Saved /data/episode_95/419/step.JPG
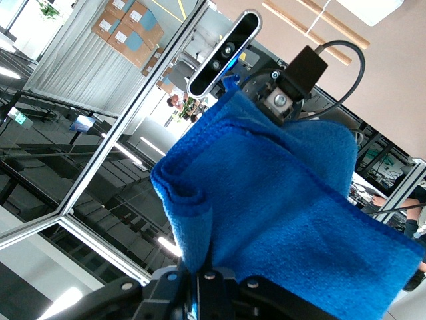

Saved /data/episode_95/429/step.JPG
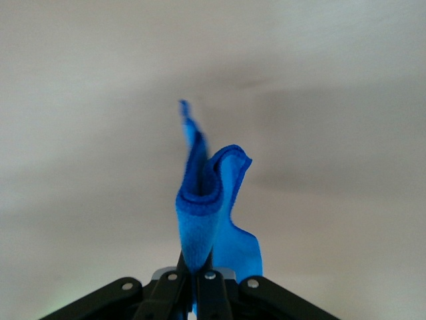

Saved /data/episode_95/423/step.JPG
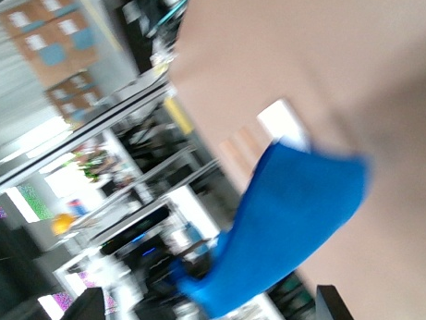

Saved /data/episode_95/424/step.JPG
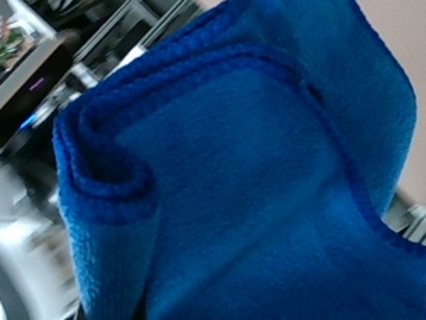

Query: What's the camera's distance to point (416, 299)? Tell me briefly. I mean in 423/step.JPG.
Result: About 74.9 centimeters.
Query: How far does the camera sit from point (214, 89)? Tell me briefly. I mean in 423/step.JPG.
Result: Maybe 101.5 centimeters.
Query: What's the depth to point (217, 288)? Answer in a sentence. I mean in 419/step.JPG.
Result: The depth is 10.5 centimeters.
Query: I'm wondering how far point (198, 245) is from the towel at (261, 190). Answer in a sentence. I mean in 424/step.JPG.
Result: It's about 2.6 centimeters.
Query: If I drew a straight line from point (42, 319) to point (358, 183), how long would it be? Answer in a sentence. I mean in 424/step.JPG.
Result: They're about 19.6 centimeters apart.
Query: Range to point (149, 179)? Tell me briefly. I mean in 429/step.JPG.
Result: Looks like 43.3 centimeters.
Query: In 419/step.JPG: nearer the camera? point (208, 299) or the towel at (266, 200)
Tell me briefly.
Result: Point (208, 299), it seems.
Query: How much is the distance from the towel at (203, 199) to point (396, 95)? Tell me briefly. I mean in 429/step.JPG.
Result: approx 30.0 centimeters
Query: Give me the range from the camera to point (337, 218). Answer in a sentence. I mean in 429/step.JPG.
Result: The camera is 38.2 centimeters from point (337, 218).
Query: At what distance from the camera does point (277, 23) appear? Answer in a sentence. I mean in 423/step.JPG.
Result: It's 63.1 centimeters away.
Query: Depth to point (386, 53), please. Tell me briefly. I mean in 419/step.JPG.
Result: 65.3 centimeters, roughly.
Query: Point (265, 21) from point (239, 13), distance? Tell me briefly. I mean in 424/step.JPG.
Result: Looks like 1.1 centimeters.
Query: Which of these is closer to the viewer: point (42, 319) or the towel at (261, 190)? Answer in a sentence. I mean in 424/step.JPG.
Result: The towel at (261, 190) is in front.
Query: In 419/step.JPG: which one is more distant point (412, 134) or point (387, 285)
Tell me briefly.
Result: Point (412, 134), by depth.
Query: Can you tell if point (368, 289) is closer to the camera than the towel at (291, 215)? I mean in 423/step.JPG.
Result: No
